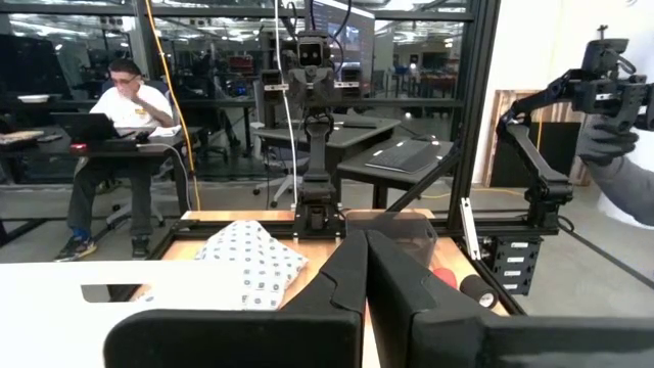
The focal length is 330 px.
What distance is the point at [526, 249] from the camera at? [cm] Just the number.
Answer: 89.6
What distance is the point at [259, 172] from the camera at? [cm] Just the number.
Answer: 346.6
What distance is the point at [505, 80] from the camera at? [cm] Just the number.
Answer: 322.5
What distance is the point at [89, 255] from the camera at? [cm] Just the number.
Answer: 213.0
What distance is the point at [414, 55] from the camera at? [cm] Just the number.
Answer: 328.5
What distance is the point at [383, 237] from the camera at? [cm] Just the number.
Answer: 9.9
